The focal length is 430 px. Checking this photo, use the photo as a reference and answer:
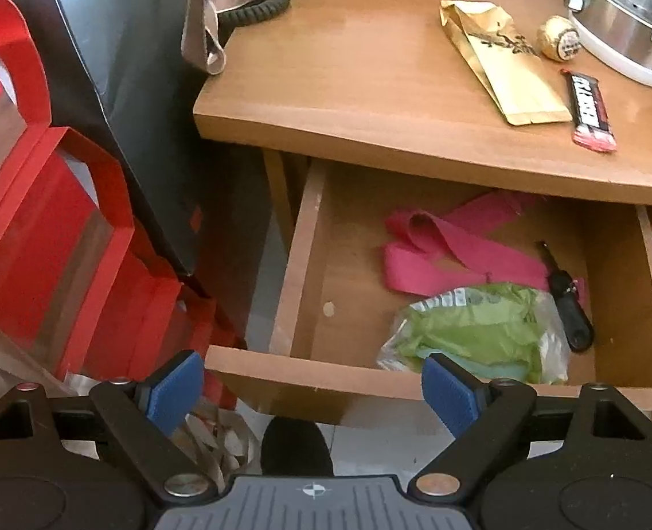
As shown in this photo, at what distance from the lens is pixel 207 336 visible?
478 millimetres

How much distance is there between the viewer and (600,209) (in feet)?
1.28

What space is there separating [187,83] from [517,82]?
24.9 centimetres

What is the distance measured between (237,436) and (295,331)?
376mm

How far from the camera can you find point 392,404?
22.6 cm

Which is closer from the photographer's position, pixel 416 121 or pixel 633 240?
pixel 416 121

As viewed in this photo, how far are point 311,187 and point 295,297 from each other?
94 mm

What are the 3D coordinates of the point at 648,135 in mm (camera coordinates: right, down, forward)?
(251, -99, 251)

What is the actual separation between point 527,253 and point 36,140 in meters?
0.45

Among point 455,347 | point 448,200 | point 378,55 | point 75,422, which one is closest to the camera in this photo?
point 75,422

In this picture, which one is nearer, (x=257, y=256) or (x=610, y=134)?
(x=610, y=134)

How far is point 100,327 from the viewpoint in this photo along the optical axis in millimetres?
281

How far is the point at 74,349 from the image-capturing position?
240mm

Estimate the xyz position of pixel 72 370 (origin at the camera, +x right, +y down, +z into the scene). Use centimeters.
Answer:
(-16.1, 6.8, 23.3)

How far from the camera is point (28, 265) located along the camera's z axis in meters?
0.20

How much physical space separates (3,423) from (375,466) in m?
0.58

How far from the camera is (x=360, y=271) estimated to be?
0.42 metres

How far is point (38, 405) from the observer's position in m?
0.08

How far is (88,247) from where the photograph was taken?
255 millimetres

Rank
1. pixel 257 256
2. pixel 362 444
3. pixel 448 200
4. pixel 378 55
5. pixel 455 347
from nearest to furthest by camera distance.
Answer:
pixel 378 55, pixel 455 347, pixel 448 200, pixel 362 444, pixel 257 256

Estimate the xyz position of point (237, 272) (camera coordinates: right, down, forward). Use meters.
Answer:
(-0.124, 0.010, 0.593)

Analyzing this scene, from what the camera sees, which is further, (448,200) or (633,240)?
(448,200)

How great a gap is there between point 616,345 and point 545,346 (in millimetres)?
78
